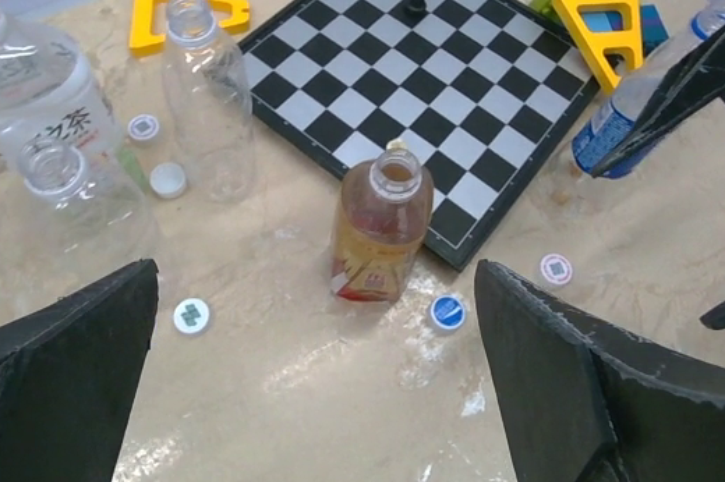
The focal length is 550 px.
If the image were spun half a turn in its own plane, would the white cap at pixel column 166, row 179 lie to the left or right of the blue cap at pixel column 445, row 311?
right
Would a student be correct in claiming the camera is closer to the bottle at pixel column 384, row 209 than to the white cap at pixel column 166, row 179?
yes
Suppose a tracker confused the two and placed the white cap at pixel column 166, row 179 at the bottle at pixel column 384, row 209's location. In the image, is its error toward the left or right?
right
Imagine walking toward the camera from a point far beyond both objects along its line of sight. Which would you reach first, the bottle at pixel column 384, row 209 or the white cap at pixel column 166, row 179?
the white cap
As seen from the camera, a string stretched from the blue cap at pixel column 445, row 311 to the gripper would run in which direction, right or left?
left
